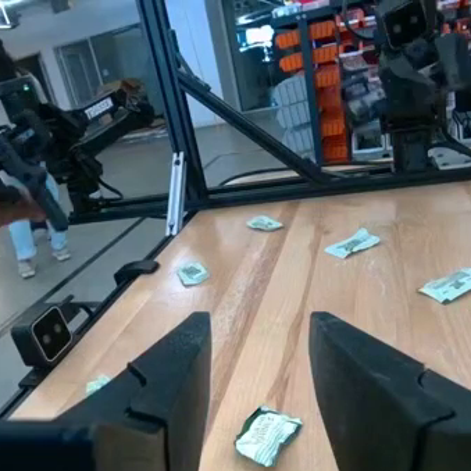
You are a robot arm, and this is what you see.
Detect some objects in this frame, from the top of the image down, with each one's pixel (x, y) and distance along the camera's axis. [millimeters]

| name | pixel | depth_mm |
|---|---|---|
| green white packet | [261, 222] | 662 |
| green white packet | [361, 241] | 536 |
| green white packet | [189, 274] | 554 |
| green white packet | [263, 435] | 295 |

